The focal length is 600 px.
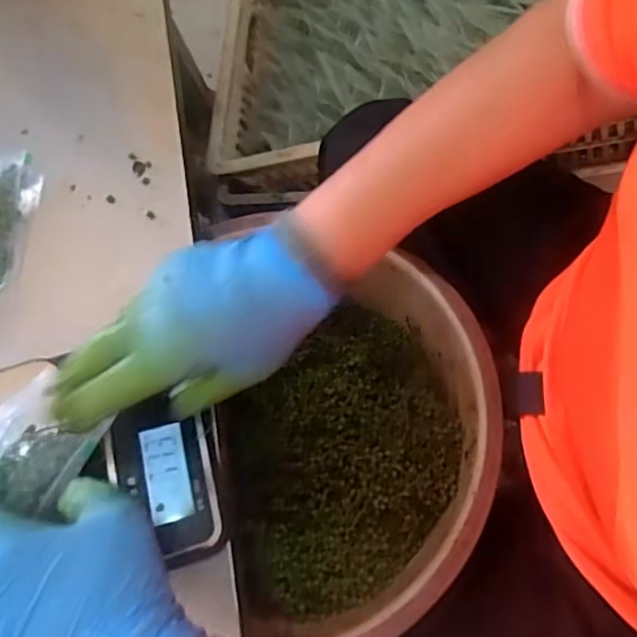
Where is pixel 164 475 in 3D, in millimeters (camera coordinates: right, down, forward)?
(-95, 99, 432)

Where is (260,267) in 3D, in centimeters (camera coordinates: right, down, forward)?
(-2.8, -2.9, 33.4)

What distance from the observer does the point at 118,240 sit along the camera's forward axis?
514mm

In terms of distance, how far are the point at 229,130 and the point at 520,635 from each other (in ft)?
2.022

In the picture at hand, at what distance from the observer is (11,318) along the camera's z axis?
51.2cm

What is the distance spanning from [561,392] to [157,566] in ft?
0.841

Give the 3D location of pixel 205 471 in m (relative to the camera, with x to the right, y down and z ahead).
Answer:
(-0.070, 0.098, 0.435)

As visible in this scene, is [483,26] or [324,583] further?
[483,26]

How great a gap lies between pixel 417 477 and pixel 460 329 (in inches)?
5.21

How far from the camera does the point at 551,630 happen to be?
44.3 cm

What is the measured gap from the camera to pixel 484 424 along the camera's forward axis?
0.504m

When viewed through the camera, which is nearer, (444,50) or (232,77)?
(444,50)

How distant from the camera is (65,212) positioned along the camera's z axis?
520 mm

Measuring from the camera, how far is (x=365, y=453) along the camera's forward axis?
0.546m

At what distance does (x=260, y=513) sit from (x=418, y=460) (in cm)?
14.2

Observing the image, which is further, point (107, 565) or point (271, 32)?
point (271, 32)

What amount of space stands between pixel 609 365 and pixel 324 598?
12.79 inches

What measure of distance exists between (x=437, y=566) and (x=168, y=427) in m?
0.231

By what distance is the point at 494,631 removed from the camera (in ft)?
1.493

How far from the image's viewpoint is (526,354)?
1.494 ft

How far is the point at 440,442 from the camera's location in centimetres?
54.5

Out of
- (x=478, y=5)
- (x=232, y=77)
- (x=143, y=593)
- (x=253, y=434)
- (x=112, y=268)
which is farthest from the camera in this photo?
(x=232, y=77)

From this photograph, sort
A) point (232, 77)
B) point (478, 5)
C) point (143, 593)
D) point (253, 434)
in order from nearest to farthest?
point (143, 593) → point (253, 434) → point (478, 5) → point (232, 77)
